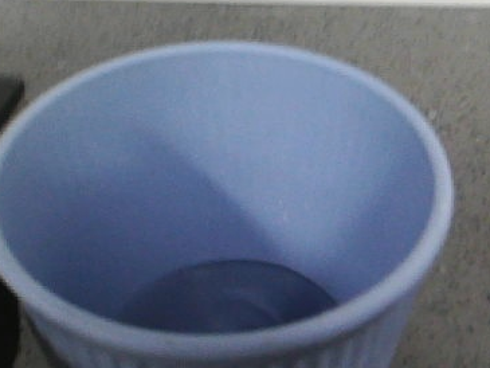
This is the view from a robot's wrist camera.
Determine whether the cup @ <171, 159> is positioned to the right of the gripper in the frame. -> No
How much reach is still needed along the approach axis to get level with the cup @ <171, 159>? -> Around 4.9 centimeters
